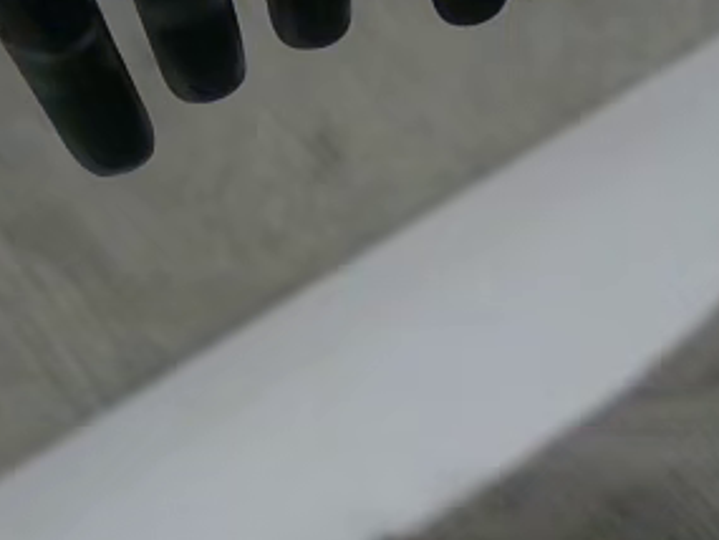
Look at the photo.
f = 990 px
Judge whether the spot at pixel <129, 246> lies more than 400mm away from the camera. (yes/no)
=> Yes
Depth to the spot at pixel <329, 314>, please. (Unit: millimeters) No need to be exact.
=> 582mm
Please report the distance between the lens and the spot at pixel <541, 162>. (Unit: millimeters) No need to be exact.
=> 694mm
Along the viewing direction, how far away is the spot at pixel <157, 357>? (Unit: millimeters) No need to be exact.
=> 634mm
